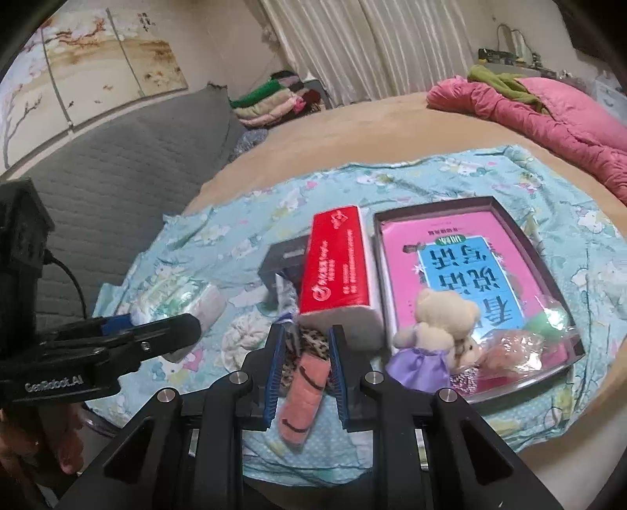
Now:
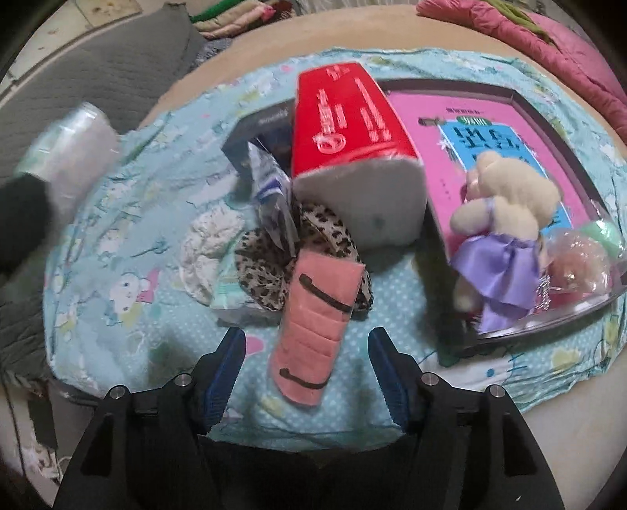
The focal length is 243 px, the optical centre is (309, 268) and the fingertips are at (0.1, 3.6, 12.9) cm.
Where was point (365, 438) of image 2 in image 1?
[337, 475]
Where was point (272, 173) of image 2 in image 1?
[288, 306]
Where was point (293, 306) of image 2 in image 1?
[295, 385]
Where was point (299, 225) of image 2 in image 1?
[301, 340]
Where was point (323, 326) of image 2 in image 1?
[308, 397]
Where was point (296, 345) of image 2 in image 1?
[293, 406]
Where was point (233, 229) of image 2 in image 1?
[263, 333]
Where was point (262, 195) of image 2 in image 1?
[281, 321]
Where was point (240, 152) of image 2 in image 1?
[269, 277]
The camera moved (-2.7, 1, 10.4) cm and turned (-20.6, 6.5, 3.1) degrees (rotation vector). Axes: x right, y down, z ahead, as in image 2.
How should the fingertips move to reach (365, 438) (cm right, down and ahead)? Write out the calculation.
Same point in image 1: (337, 475)
Lens distortion: too large to triangulate
Depth ≈ 13.9 cm
Right of the camera ≈ 4.0 cm
Down from the camera ≈ 12.1 cm
From the fingertips = (right, down, depth) − fingertips = (4.0, 12.1, 13.9) − (0.1, 3.6, 12.9) = (3.9, 8.5, 1.0) cm
Between the fingers? no
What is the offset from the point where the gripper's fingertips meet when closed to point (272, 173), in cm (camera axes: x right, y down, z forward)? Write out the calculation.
Same point in image 1: (288, 306)
Lens distortion: too large to triangulate
Depth ≈ 14.0 cm
Right of the camera ≈ -2.2 cm
Down from the camera ≈ -5.8 cm
From the fingertips = (right, down, depth) − fingertips = (-2.2, -5.8, 14.0) − (0.1, 3.6, 12.9) = (-2.3, -9.4, 1.1) cm
Between the fingers? no
